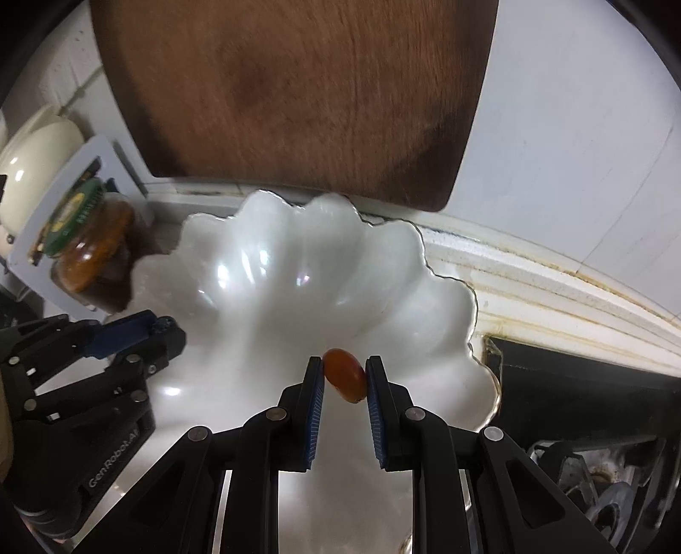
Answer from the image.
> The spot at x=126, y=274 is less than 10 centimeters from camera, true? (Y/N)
N.
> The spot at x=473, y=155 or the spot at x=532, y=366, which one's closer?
spot at x=473, y=155
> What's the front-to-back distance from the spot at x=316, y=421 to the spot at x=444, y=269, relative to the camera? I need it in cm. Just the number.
13.6
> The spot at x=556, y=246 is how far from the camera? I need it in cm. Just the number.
16.7
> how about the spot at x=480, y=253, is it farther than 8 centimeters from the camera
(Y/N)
Y.
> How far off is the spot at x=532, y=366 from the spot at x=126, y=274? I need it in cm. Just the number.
36.4
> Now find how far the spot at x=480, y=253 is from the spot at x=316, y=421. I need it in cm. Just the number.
18.5
